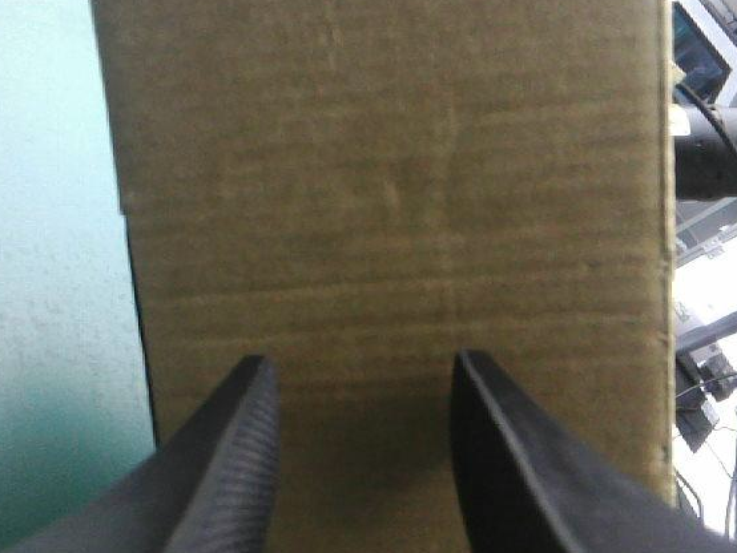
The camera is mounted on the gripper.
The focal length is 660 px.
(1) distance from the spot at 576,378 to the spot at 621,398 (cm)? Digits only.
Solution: 0.9
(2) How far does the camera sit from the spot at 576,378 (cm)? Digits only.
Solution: 12.6
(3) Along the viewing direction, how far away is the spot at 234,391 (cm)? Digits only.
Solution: 10.1
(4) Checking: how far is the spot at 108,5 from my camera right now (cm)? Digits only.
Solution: 11.7
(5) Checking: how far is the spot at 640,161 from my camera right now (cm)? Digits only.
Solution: 11.7
